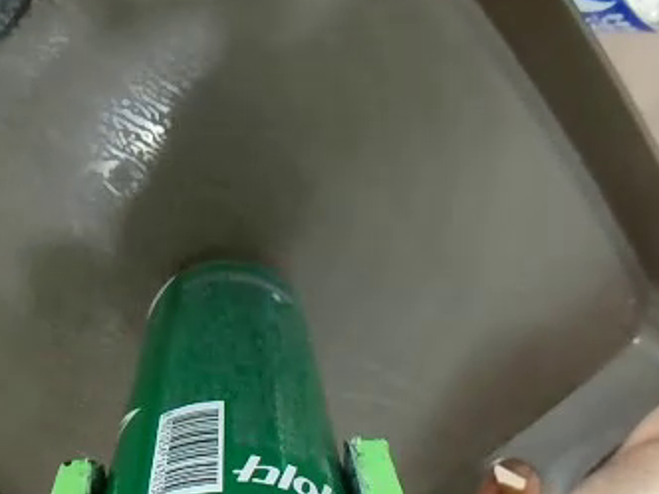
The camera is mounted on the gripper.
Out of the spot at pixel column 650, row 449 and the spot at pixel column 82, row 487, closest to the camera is the spot at pixel column 82, row 487.
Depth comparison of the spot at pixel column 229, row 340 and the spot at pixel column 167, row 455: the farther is the spot at pixel column 229, row 340.
